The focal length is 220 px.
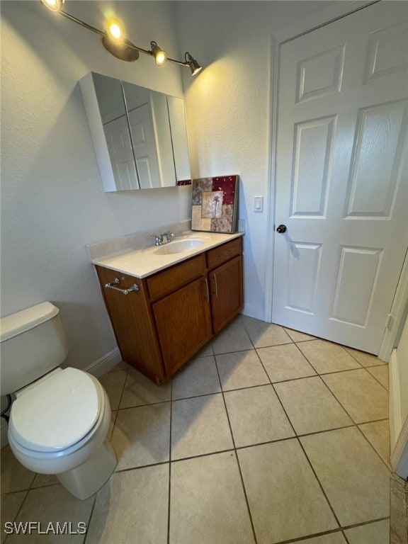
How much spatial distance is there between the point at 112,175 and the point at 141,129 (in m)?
0.41

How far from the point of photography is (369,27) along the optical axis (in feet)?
3.54

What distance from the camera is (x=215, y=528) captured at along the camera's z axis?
861mm

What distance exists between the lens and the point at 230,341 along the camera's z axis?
183 cm

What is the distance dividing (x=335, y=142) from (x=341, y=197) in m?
0.32

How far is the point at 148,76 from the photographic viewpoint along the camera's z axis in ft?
5.02

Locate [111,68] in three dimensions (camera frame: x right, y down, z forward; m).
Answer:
(-0.57, -1.25, 1.34)

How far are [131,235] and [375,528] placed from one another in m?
1.87

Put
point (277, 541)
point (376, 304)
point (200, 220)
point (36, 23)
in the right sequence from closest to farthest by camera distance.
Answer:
point (277, 541) → point (36, 23) → point (376, 304) → point (200, 220)

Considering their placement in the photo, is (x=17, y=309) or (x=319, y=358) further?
(x=319, y=358)

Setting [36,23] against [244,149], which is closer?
[36,23]

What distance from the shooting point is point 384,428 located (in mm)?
1137

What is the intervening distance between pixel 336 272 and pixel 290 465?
3.80 ft

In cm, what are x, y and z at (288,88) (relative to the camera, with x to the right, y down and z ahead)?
(52, -113, 135)

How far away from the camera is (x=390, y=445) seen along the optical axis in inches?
41.8

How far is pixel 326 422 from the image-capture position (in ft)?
3.89

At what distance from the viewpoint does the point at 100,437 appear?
2.86 feet

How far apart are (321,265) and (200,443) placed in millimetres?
1341

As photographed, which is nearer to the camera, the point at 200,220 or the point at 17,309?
the point at 17,309

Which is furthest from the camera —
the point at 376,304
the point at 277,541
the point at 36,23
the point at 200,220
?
the point at 200,220

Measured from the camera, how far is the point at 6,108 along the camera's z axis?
102cm

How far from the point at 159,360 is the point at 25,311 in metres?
0.77

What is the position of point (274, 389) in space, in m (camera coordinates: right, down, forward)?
(0.45, 0.75, 1.39)
